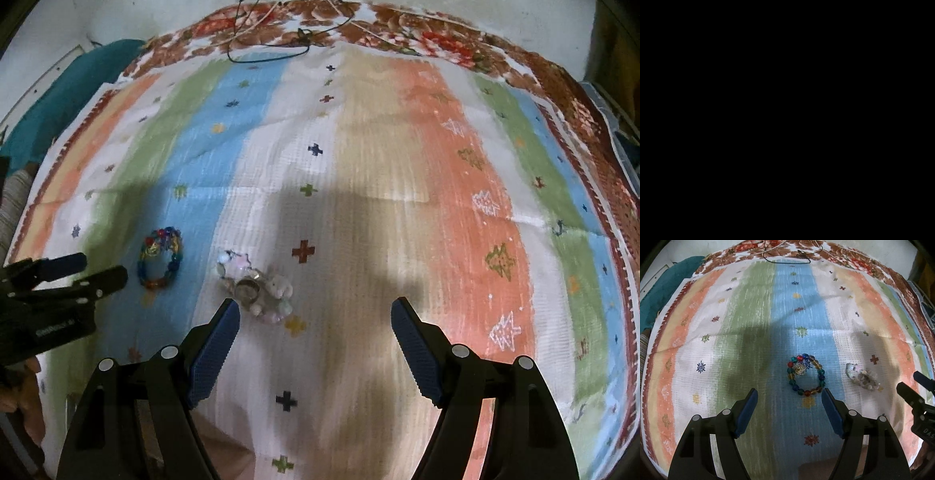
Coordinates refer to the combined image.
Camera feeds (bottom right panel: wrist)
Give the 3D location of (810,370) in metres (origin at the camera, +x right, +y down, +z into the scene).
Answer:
(0.033, 0.013, 0.173)

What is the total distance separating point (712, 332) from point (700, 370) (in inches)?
3.17

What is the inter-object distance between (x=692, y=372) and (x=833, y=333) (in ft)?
0.921

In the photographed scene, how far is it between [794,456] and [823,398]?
0.102 metres

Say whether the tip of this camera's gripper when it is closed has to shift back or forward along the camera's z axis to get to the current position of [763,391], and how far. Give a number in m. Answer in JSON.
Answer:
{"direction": "forward", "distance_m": 0.027}

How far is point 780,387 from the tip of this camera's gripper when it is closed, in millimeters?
34

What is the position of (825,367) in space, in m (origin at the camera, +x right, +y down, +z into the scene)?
(0.058, 0.009, 0.175)

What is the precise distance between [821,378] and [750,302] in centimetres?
21.7

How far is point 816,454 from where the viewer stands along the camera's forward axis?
0.405 ft

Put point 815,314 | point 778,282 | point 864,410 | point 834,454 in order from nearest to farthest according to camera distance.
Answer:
point 834,454 → point 864,410 → point 815,314 → point 778,282

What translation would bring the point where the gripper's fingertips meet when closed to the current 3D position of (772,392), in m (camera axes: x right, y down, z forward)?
(-0.025, 0.009, 0.028)

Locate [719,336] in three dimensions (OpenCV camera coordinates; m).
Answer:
(-0.136, -0.049, 0.185)

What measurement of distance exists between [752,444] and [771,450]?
1.14 inches

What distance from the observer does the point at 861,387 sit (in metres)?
0.163

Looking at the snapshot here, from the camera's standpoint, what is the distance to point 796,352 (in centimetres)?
18.2

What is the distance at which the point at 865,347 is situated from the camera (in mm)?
190

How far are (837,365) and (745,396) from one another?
0.502 feet

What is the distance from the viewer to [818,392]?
0.161m

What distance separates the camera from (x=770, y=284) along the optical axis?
0.819ft

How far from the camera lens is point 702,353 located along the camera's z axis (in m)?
0.170

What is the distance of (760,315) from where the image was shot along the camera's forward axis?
20.8 centimetres

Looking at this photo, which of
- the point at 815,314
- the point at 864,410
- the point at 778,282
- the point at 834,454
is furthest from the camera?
the point at 778,282

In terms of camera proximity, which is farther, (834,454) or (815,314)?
(815,314)

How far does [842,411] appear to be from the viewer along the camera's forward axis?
2.98 inches

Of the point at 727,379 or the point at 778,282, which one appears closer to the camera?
the point at 727,379

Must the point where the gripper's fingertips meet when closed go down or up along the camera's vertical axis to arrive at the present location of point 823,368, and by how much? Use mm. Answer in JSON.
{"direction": "up", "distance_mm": 25}

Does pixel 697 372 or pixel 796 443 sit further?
pixel 697 372
